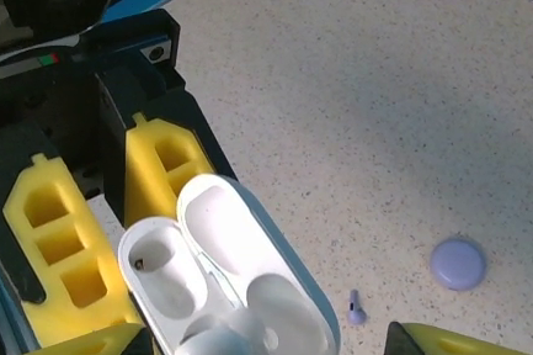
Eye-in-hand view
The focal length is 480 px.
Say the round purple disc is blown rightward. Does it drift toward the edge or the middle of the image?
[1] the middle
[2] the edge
2
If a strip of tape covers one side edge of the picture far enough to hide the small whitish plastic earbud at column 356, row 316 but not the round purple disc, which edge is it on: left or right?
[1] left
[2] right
1
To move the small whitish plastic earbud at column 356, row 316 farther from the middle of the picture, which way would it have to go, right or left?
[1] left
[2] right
2
